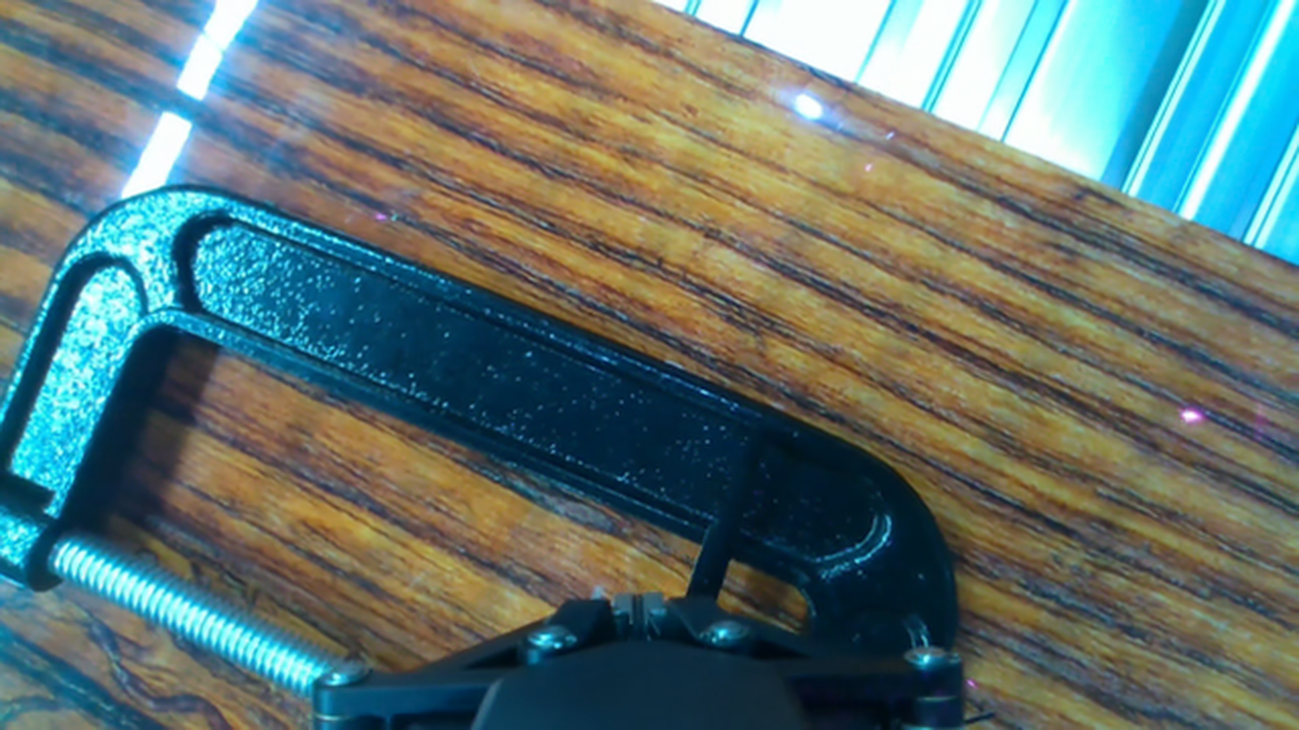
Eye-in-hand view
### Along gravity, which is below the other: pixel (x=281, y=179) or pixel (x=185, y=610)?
Pixel (x=281, y=179).

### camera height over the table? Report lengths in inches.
11.3 inches.

